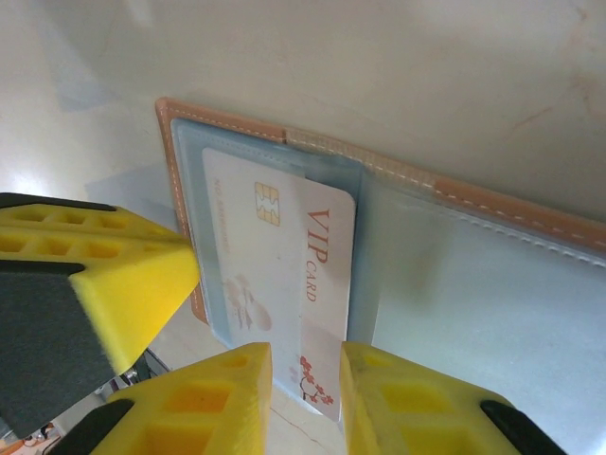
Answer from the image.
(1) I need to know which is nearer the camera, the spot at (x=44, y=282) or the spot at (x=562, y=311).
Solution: spot at (x=562, y=311)
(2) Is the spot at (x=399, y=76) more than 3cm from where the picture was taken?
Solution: yes
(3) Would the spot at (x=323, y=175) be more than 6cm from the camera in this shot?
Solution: yes
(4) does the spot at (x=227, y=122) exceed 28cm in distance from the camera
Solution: no
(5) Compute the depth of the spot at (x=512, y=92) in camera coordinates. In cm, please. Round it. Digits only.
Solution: 6
